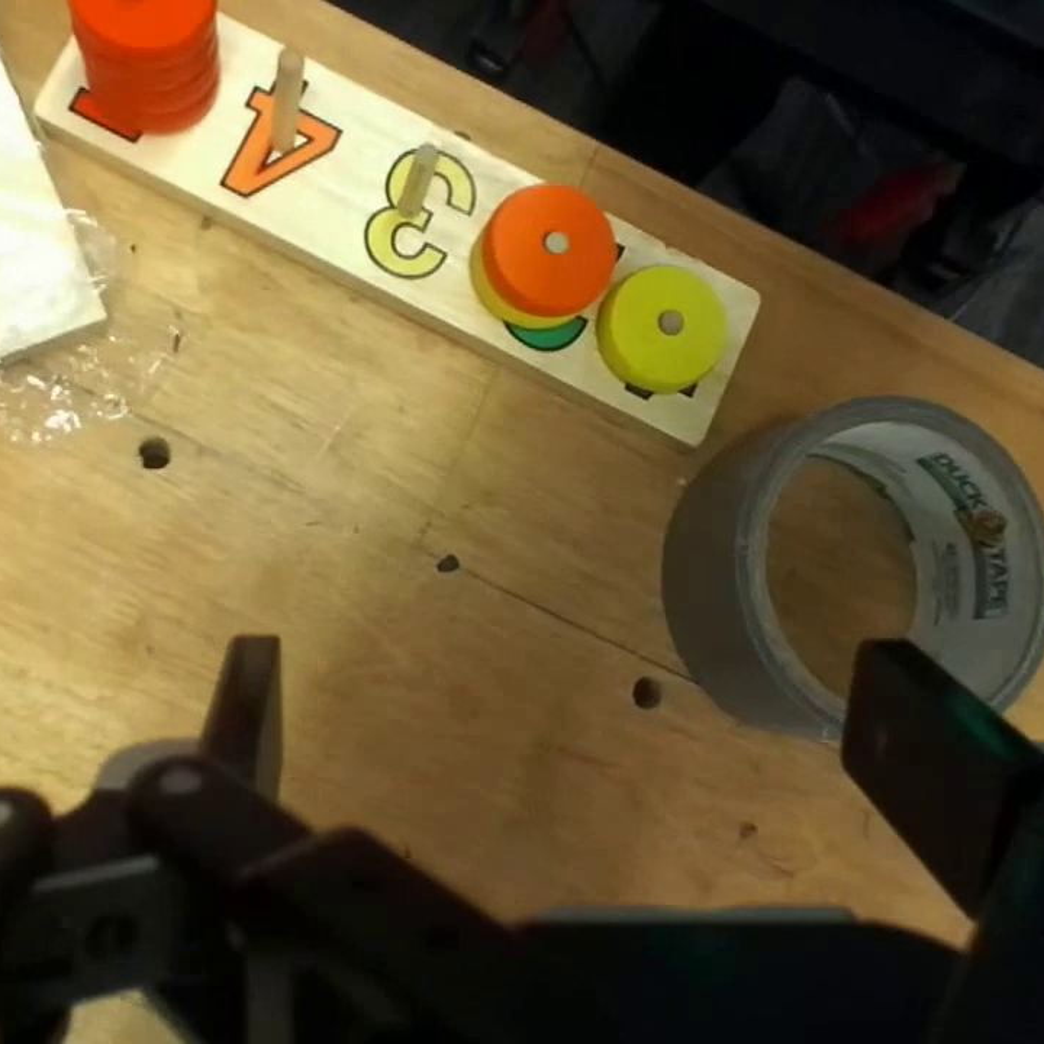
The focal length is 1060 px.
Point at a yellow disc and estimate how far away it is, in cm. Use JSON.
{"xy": [663, 313], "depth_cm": 30.4}
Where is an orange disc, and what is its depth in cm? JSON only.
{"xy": [547, 241], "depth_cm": 29.1}
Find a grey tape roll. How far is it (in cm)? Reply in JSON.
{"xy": [927, 458], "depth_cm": 29.8}
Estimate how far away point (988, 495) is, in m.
0.290
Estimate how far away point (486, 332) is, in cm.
30.8
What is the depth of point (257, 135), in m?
0.306
